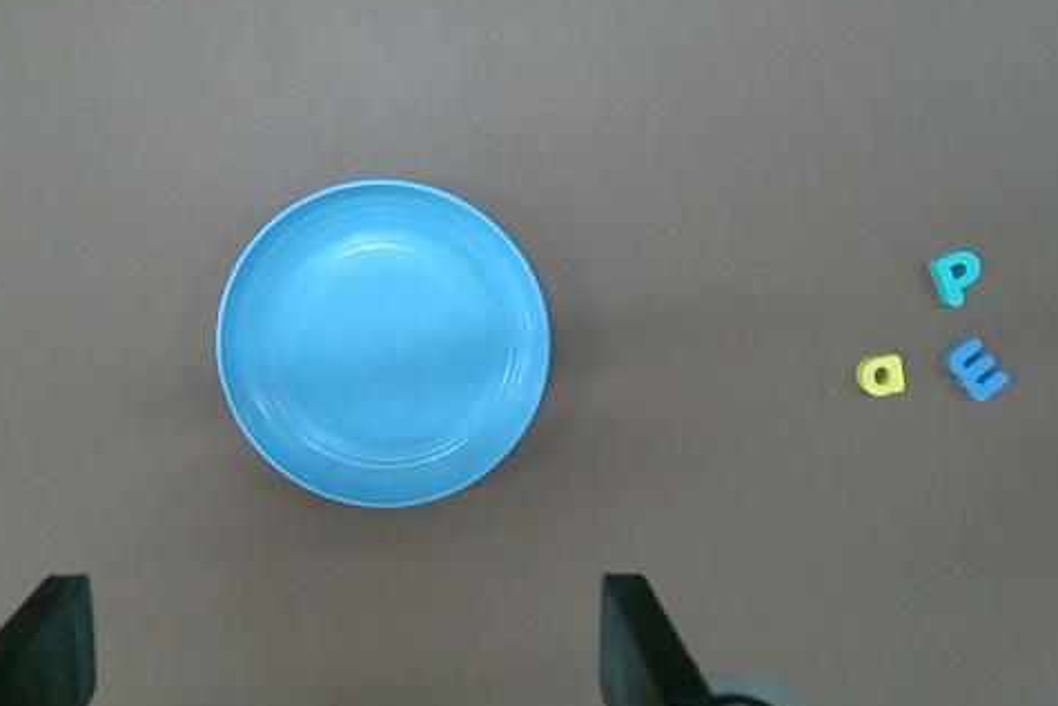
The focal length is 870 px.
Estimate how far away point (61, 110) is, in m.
0.526
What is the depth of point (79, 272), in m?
0.536
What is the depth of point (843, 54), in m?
0.512
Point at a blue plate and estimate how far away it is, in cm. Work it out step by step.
Location: (384, 326)
Edges: (266, 227), (499, 460)
Span in the image = √((499 - 266)² + (460 - 227)²) = 330 px
Real span ≈ 19.6 cm
Distance from the camera = focal length · real span / span in the image = 870 · 19.6 / 330 = 51.7 cm
